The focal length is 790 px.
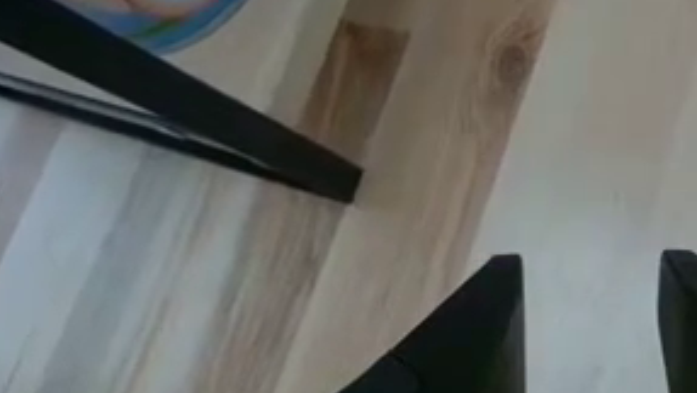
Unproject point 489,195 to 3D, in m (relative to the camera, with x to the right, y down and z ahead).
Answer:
(0.038, 0.000, 0.210)

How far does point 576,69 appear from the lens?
0.677 ft

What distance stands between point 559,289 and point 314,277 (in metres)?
0.074

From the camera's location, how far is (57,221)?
0.983ft

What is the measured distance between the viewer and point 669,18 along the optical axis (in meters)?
0.195

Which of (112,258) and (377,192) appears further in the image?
(112,258)

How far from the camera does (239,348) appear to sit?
24.1 centimetres

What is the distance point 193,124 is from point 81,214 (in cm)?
12.5

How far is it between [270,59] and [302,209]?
5.5cm

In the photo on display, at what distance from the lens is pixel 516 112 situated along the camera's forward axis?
0.698ft

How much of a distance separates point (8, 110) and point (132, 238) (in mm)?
95

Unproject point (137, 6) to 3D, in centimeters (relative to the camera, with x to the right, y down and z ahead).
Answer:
(-5.0, -4.7, 20.4)

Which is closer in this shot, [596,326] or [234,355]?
[596,326]

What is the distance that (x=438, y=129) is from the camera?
22.5 centimetres

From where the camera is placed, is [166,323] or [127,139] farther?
[127,139]

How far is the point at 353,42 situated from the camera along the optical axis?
9.92 inches

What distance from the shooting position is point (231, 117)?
190 millimetres

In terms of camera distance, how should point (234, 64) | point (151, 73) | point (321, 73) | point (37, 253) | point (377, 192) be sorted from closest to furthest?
point (151, 73)
point (234, 64)
point (377, 192)
point (321, 73)
point (37, 253)

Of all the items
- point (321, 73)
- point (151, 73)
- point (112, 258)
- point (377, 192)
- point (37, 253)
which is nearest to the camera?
point (151, 73)

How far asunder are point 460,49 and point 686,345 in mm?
155

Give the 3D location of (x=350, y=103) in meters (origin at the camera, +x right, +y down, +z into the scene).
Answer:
(0.002, -0.029, 0.246)

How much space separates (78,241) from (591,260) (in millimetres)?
180

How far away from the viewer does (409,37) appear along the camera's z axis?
0.789ft
